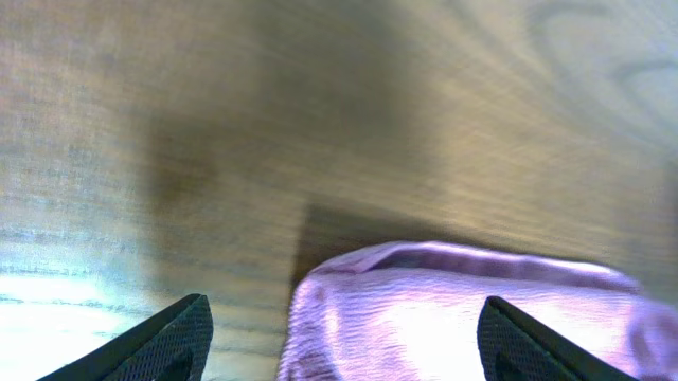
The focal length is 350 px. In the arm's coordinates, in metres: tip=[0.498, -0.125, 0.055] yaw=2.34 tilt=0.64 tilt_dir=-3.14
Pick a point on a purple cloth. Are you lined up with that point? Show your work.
Purple cloth: at (387, 303)
Going straight down, the gripper lands at: (275, 266)
Error right in the picture ≈ 0.049 m
Error up in the picture ≈ -0.018 m
Picture right, in the arm's axes = (cos(yaw), sin(yaw)) = (cos(2.34), sin(2.34)) = (-0.696, 0.718)
Picture up, in the arm's axes = (-sin(yaw), cos(yaw)) = (-0.718, -0.696)
Move = error right × picture right + error up × picture up = 0.049 × (-0.696, 0.718) + (-0.018) × (-0.718, -0.696) = (-0.021, 0.048) m
Target = tip + move = (0.498, -0.125) + (-0.021, 0.048) = (0.477, -0.077) m
Length of the move = √((-0.021)² + 0.048²) = 0.052 m
Lined up (within 0.02 m)? 0.052 ≥ 0.02, so no
